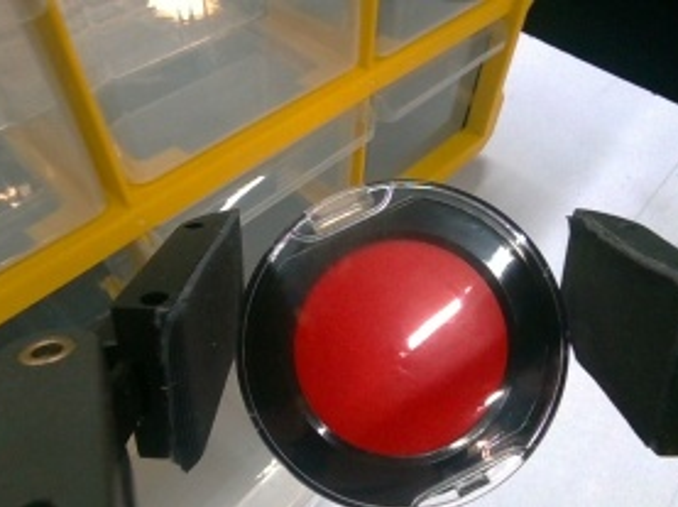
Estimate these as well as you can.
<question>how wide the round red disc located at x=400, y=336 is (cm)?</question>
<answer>3.6 cm</answer>
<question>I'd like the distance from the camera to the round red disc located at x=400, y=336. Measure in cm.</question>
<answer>8.8 cm</answer>
